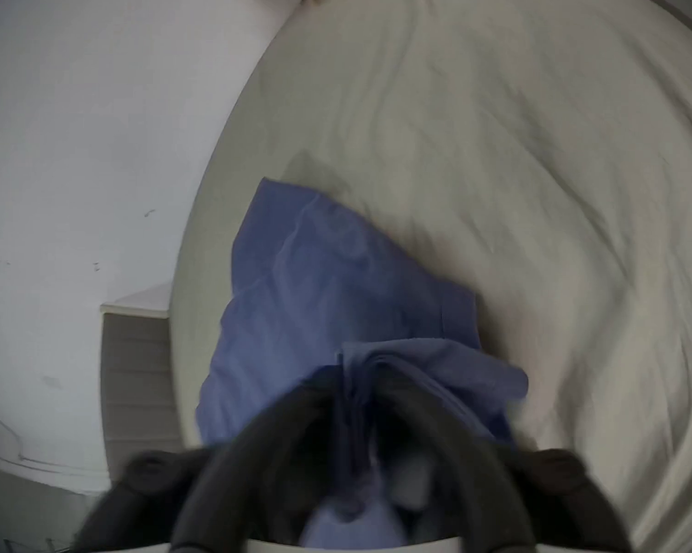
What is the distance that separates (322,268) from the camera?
210 millimetres

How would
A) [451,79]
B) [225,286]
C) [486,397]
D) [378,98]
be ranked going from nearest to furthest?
[486,397]
[451,79]
[378,98]
[225,286]

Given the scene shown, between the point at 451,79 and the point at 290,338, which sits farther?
the point at 290,338

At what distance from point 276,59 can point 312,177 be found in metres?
0.460

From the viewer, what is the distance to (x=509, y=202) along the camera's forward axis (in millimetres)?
124

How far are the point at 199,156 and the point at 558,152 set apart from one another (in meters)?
0.986

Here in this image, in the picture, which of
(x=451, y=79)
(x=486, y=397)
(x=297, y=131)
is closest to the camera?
(x=486, y=397)

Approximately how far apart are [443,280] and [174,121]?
0.932 metres

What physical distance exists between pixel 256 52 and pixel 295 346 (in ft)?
2.879

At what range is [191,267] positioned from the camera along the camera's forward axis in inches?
26.99

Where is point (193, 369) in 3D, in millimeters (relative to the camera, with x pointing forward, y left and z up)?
(578, 392, -247)

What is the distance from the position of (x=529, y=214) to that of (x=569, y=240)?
2.7 centimetres

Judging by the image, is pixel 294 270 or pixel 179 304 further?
pixel 179 304

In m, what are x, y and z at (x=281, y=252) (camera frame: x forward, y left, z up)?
(0.248, 0.062, 0.023)

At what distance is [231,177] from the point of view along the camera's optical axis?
0.490 metres

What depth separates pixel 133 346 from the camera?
92.6cm

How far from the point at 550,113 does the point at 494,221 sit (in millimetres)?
79

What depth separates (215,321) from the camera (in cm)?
45.2

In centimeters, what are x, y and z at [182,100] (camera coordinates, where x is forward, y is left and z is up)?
(59.6, 52.6, 54.9)

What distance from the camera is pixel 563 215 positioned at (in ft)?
0.333

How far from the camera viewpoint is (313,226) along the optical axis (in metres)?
0.220

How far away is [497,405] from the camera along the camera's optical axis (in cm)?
11.4
